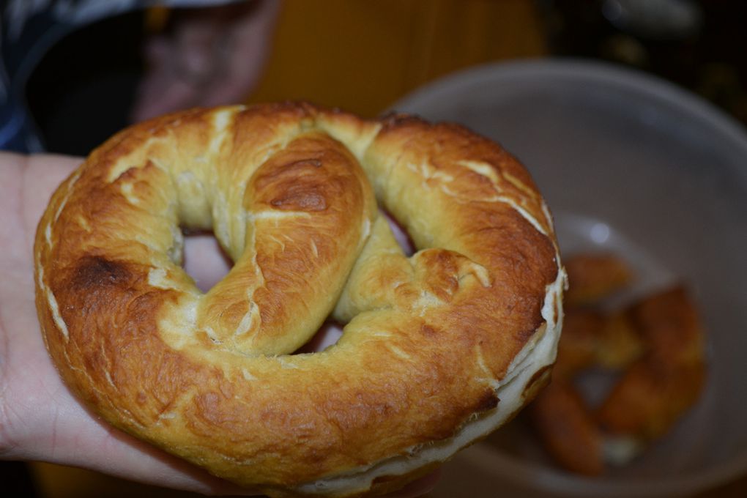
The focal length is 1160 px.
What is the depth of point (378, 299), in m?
0.41
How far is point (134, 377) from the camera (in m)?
0.40
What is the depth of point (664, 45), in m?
0.70
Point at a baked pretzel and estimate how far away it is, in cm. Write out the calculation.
Position in the image: (627, 353)
Edges: (586, 474), (630, 271)
Apparent size = sqrt((630 - 586)^2 + (474 - 271)^2) = 208 px
Real size ≈ 11.0 cm
Distance from the camera = focal length * real size / apparent size = 1160 * 11.0 / 208 = 61.3 cm
